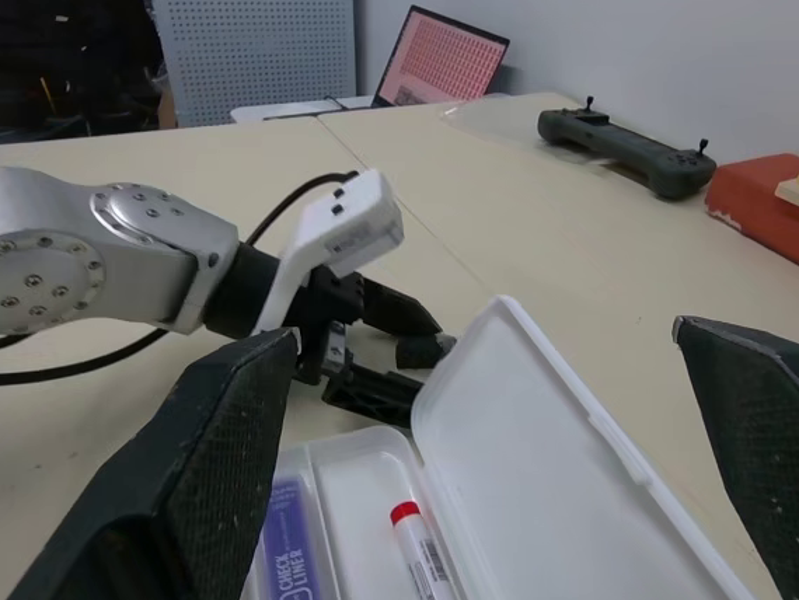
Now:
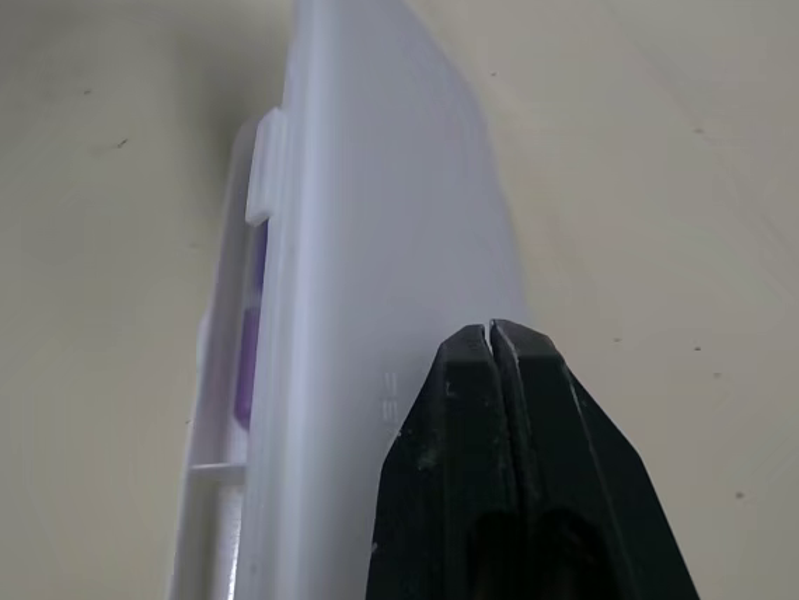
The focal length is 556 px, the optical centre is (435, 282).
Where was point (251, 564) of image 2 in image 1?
on the gripper
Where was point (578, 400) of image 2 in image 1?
on the gripper
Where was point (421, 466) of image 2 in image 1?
on the gripper
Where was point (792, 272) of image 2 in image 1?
[681, 485]
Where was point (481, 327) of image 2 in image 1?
on the gripper
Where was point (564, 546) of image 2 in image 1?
on the gripper
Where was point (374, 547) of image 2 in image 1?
on the gripper
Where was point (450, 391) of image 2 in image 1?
on the gripper
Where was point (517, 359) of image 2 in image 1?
on the gripper
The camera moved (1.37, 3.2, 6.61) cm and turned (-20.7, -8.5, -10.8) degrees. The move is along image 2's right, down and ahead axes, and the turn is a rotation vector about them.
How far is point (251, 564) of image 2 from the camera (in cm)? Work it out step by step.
Match in image 1: it moves with the camera, so can't triangulate
Depth: about 7.3 cm
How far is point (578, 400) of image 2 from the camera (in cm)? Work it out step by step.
Match in image 1: it moves with the camera, so can't triangulate
Depth: about 6.8 cm
